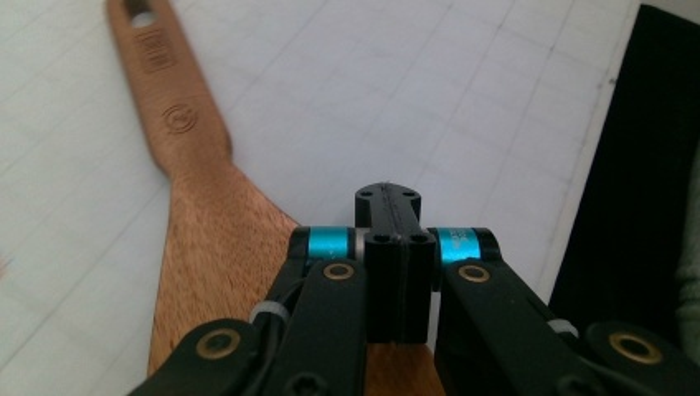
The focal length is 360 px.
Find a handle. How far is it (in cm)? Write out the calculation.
Location: (179, 111)
Endpoints: (132, 95), (200, 73)
Size in pixels = √((200 − 132)² + (95 − 73)²) = 71 px
Real size ≈ 2.5 cm
Depth = focal length × real size / size in pixels = 360 × 2.5 / 71 = 12.7 cm
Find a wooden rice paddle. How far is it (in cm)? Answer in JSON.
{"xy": [230, 230], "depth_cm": 10.9}
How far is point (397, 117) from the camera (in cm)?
13.2
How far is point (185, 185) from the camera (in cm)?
11.4
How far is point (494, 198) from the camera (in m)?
0.12
